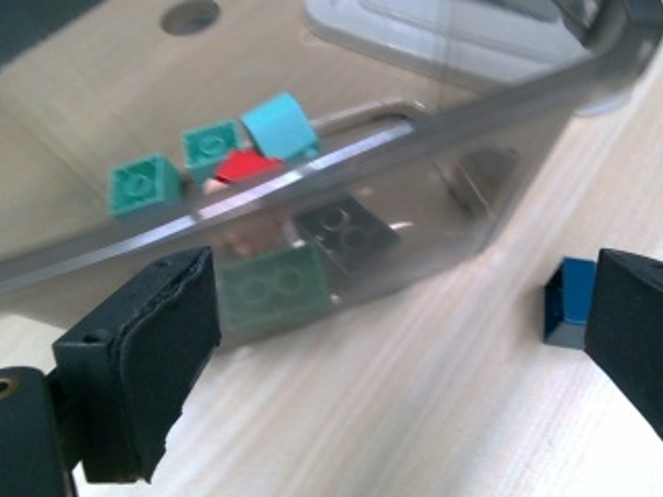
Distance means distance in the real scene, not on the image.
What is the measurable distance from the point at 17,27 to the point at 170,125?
11.3 cm

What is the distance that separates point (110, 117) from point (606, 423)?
0.952 feet

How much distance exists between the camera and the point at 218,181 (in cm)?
24.3

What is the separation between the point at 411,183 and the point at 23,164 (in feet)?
0.549

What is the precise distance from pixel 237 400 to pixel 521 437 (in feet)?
0.429

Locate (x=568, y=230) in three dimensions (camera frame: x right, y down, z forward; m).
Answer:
(0.130, -0.010, 0.236)

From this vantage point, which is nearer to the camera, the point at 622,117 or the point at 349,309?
the point at 349,309

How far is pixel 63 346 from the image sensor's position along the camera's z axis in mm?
64

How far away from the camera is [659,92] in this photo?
0.902 ft

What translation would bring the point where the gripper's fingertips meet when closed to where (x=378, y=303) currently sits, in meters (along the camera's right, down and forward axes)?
(0.007, 0.021, 0.118)

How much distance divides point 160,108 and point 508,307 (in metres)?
0.263

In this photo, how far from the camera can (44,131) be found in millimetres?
224

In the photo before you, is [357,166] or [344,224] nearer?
[357,166]

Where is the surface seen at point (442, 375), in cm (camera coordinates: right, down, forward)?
(5.3, 6.0, 20.9)

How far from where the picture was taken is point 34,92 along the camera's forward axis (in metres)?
0.218

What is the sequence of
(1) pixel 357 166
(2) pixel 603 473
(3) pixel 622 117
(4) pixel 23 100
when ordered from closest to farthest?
(1) pixel 357 166, (2) pixel 603 473, (4) pixel 23 100, (3) pixel 622 117

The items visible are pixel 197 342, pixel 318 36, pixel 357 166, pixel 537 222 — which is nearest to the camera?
pixel 197 342

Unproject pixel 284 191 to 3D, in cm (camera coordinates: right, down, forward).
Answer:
(-1.1, -1.4, 11.0)

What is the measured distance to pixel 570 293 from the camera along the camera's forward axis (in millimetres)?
188

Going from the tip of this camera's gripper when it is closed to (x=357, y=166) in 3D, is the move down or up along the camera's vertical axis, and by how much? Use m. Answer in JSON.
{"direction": "up", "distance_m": 0.028}

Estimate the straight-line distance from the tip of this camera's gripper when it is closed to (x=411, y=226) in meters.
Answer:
0.067

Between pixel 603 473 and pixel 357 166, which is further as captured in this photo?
pixel 603 473

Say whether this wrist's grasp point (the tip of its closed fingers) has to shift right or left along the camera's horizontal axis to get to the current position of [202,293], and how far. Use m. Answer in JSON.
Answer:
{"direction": "left", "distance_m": 0.042}

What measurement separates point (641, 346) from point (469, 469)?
0.443ft

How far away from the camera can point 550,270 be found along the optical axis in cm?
22.7

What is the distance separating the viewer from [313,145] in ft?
0.874

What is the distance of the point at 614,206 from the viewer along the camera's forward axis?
0.786ft
